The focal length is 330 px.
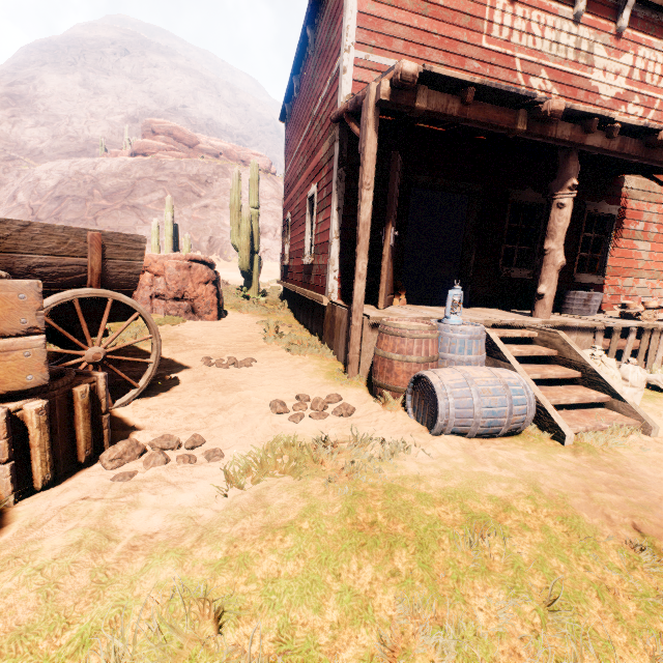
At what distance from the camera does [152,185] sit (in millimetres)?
33406

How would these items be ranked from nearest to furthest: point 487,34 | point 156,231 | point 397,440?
point 397,440
point 487,34
point 156,231

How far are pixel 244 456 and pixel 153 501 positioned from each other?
684 millimetres

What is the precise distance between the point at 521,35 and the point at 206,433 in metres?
8.45

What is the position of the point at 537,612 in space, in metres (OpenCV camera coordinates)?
(0.88, 1.21, 1.42)

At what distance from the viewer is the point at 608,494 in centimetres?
224

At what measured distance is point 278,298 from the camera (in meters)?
13.7

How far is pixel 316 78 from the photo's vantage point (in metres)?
7.44

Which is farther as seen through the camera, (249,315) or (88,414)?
(249,315)

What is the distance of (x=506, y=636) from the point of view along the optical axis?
1313 mm

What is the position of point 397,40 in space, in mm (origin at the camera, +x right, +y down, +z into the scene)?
(1104, -4876, 5562)

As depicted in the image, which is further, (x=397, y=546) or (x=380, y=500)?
(x=380, y=500)

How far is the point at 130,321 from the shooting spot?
308 cm

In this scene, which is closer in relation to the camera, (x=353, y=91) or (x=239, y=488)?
(x=239, y=488)

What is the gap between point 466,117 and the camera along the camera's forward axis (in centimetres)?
396

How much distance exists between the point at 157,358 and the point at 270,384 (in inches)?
49.7

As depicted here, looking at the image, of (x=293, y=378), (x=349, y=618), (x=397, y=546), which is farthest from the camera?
(x=293, y=378)

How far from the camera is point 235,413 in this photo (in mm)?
3139

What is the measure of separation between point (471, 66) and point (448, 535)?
745 cm

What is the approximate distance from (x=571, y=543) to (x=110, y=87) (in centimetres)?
10005

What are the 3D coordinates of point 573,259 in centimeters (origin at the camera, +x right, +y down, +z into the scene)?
(536, -159, 734)

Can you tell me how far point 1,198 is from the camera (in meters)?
43.7

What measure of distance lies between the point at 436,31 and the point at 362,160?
3760 mm
